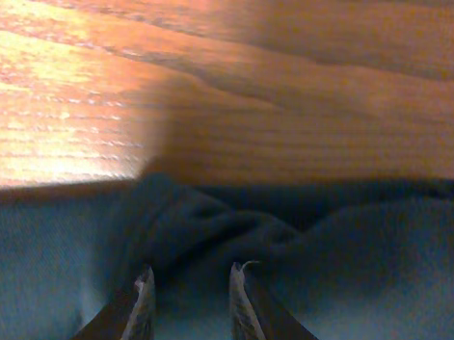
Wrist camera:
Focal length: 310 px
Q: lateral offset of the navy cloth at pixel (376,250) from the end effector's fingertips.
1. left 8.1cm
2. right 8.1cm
2. right 8.1cm
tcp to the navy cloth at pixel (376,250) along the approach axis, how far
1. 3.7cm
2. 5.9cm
1. 3.7cm
